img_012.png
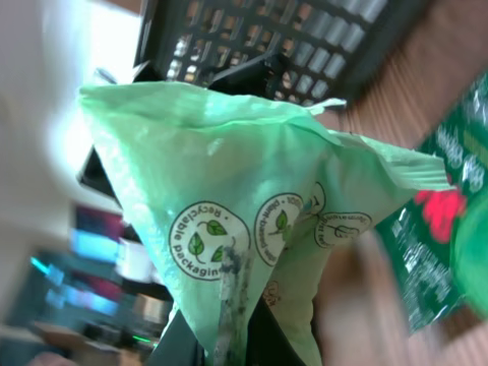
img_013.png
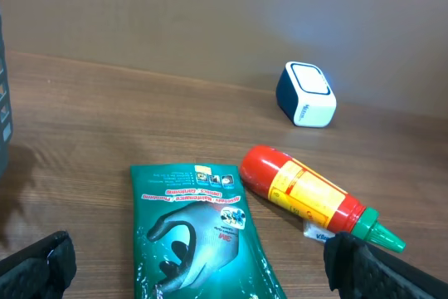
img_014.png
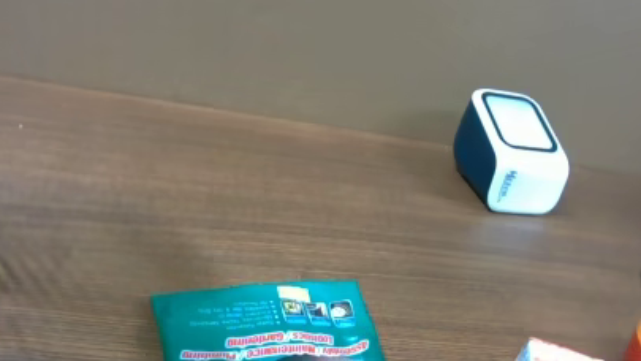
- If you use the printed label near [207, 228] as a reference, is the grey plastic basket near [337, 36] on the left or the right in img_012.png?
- right
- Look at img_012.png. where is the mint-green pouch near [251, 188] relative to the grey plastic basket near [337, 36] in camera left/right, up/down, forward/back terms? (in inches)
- left by 4.7 inches; down by 6.6 inches; back by 11.9 inches
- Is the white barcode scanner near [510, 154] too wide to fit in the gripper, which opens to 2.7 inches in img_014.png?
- yep
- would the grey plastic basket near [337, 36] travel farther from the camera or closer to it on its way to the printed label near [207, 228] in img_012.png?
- closer
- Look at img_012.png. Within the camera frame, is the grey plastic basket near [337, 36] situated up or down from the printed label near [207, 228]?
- up
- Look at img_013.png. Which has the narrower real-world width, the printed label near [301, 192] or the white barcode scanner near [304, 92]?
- the printed label
